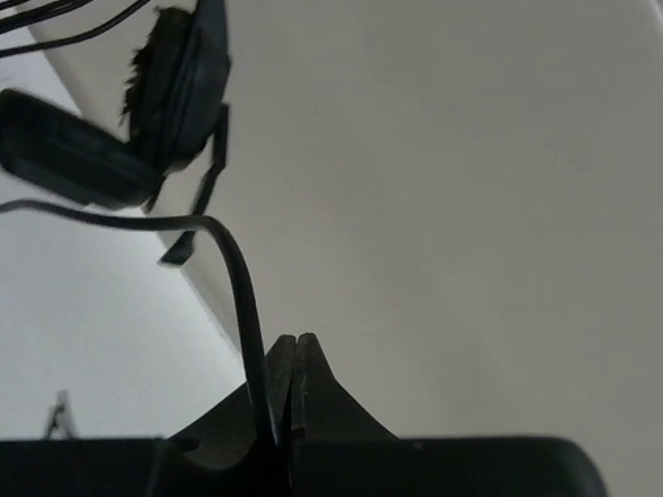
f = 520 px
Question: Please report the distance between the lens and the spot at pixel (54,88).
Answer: 610mm

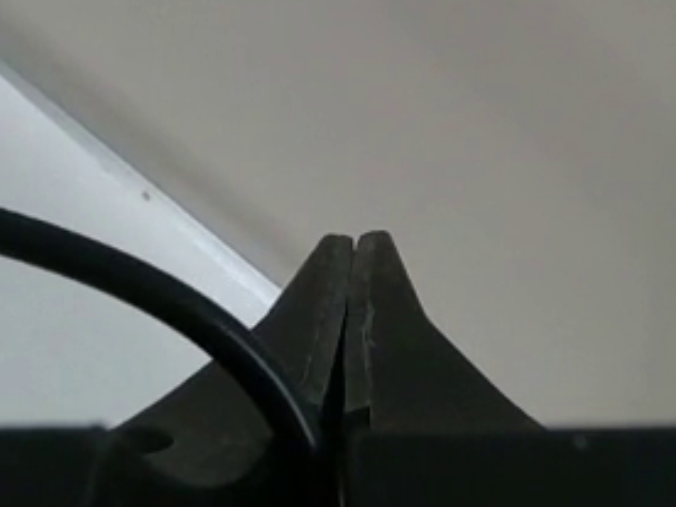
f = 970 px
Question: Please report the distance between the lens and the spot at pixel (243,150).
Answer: 597mm

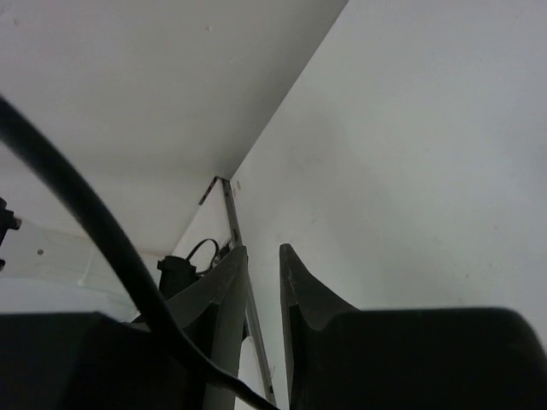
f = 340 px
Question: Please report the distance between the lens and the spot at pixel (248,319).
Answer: 515mm

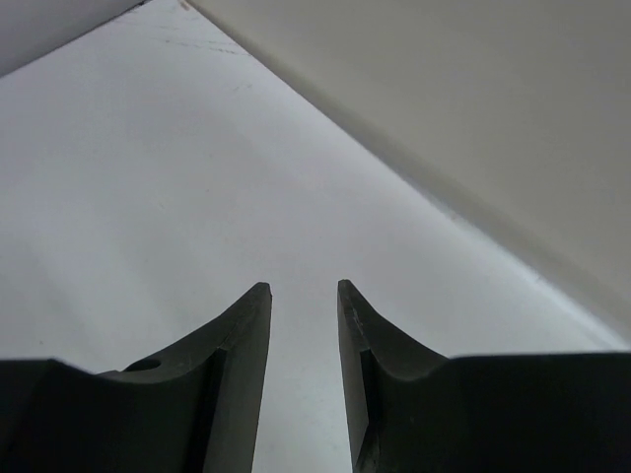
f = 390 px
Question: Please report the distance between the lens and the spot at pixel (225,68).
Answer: 645mm

